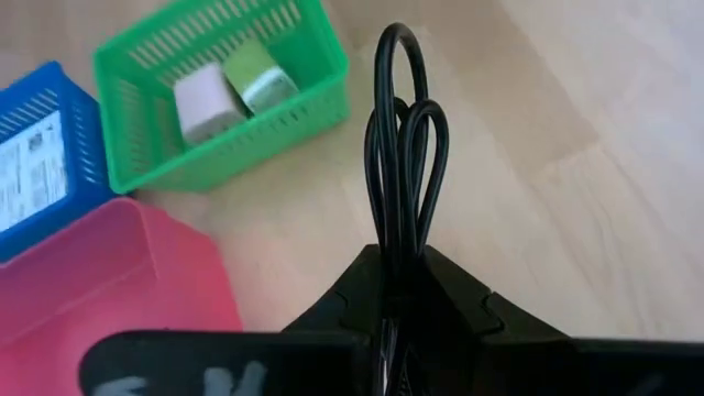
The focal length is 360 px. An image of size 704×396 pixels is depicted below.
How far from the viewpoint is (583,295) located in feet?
0.584

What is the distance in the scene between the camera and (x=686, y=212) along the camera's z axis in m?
0.175

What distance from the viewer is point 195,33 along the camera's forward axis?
0.245 m

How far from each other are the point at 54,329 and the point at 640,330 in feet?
1.215

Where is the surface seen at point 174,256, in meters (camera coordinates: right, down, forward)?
(-0.097, 0.029, 0.189)

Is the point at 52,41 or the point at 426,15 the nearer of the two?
the point at 426,15

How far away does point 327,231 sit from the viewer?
0.223 meters

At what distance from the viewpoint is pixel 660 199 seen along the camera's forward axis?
0.180m

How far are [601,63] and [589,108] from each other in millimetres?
29

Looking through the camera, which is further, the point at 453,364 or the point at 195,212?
the point at 195,212

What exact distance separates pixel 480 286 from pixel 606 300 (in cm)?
14.2

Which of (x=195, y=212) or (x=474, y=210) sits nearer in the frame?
(x=474, y=210)

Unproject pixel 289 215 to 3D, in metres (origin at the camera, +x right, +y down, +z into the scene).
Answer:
(-0.043, 0.008, 0.232)

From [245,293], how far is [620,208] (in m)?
0.219

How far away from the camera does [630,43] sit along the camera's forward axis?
20.2 cm

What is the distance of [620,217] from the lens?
182 mm

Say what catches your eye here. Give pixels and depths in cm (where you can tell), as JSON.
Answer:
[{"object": "pale pink block", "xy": [202, 99], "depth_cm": 23.6}, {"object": "green block", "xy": [261, 76], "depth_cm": 22.2}, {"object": "coiled black cable", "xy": [402, 131]}]

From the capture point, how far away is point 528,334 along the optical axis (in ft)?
0.187
